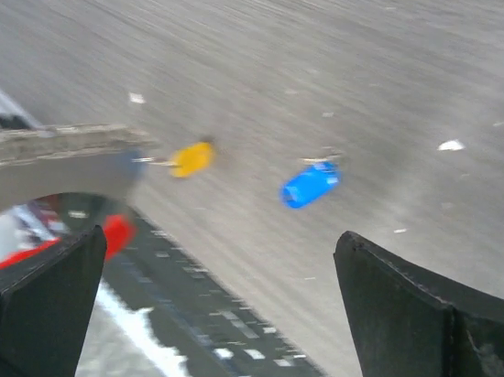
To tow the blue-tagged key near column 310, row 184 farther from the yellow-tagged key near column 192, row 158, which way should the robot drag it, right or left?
right

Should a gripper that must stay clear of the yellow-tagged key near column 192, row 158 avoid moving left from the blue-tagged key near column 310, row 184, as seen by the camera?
yes

